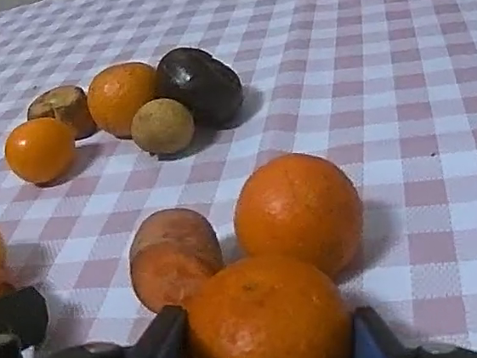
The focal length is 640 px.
width of the dark fruit located at x=192, y=76 in scene - 2.5cm
range to the round orange located at x=268, y=321 - 12.5cm
the dark fruit located at x=192, y=76 long side - 4.1cm
depth of the dark fruit located at x=192, y=76 - 27.4cm
distance the round orange located at x=268, y=321 to the bright orange located at x=122, y=88 - 18.7cm
